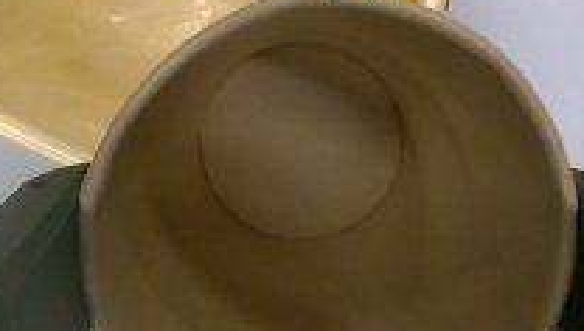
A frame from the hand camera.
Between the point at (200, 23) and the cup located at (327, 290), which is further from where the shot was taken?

the point at (200, 23)

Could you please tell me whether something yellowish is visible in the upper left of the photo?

Yes, there is a shiny yellowish object in the upper left.

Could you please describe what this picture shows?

The picture is a close-up view into an empty brown paper cup held between dark gripper fingers, with a shiny yellowish object on a pale surface behind it.

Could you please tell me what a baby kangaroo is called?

A baby kangaroo is called a joey.

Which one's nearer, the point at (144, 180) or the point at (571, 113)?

the point at (144, 180)

